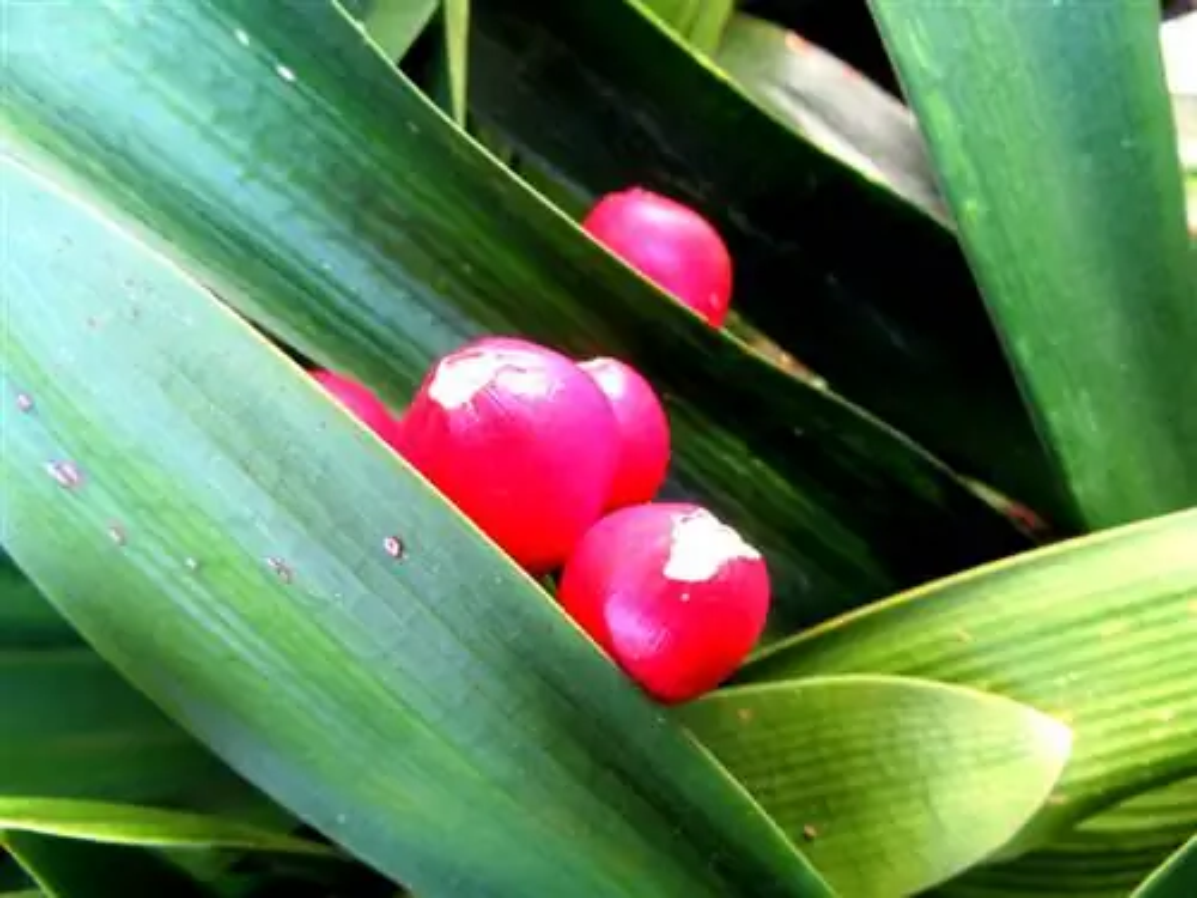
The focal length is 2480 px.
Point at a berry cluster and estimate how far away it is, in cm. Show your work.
Position in the image: (592, 468)
Endpoints: (587, 219), (683, 698)
Apparent size = √((683 - 587)² + (698 - 219)²) = 489 px
Real size ≈ 5.1 cm
Depth = focal length · real size / apparent size = 2480 · 5.1 / 489 = 25.9 cm
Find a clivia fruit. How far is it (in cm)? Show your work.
Position in the image: (515, 446)
Endpoints: (444, 358), (582, 532)
Apparent size = √((582 - 444)² + (532 - 358)²) = 222 px
Real size ≈ 2.3 cm
Depth = focal length · real size / apparent size = 2480 · 2.3 / 222 = 25.7 cm
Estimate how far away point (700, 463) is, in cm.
30.9
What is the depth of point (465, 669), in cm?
25.0
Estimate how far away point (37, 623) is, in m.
0.298
